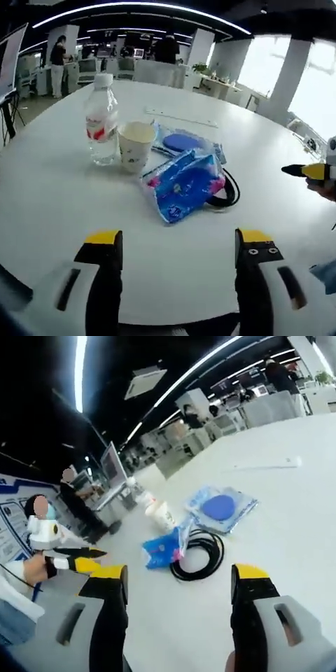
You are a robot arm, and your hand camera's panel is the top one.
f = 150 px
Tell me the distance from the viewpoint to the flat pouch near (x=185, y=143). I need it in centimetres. 38.5 centimetres
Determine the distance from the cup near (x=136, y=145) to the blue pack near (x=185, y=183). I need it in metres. 0.106 metres
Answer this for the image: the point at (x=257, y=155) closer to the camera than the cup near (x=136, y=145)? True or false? False
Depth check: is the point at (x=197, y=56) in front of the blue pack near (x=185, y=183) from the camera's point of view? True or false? False
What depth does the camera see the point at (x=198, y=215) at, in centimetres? 24.3 centimetres
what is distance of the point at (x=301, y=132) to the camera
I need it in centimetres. 160.7 centimetres
